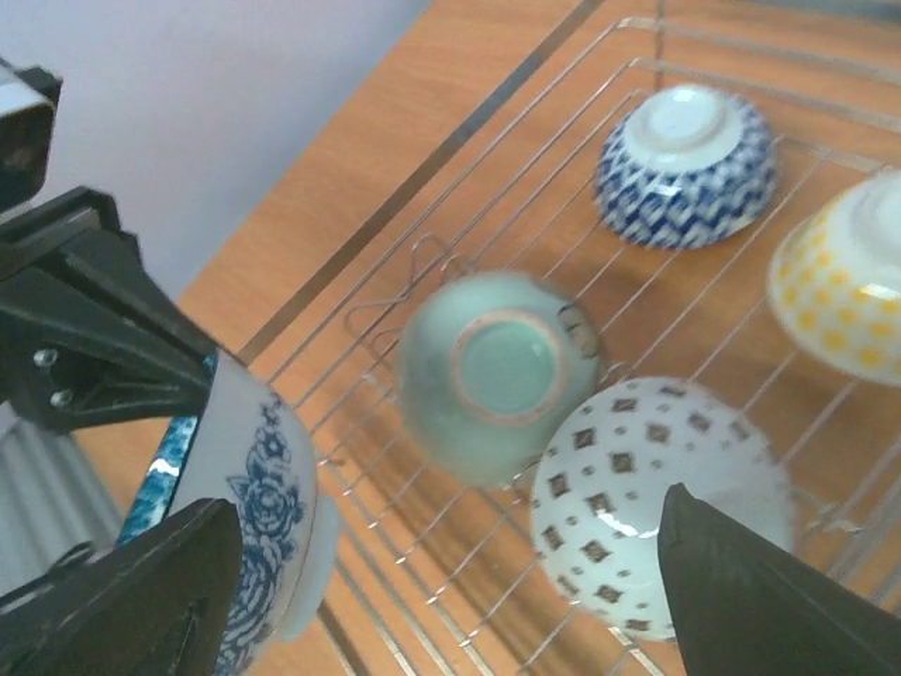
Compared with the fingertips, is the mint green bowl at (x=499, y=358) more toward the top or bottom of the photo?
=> Top.
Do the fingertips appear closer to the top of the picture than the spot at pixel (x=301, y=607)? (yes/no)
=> Yes.
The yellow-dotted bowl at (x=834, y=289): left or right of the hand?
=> Right.
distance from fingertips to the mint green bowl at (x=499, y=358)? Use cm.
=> Approximately 16.1 centimetres.
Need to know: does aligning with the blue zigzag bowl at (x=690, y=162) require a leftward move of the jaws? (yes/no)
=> No.
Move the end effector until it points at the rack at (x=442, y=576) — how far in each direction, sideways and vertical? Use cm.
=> Left 0.5 centimetres; down 20.9 centimetres.
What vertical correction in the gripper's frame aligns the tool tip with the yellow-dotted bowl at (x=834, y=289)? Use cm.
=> Down 2.5 centimetres.
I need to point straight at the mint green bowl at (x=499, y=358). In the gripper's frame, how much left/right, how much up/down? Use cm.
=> Right 2.2 centimetres; down 4.8 centimetres.
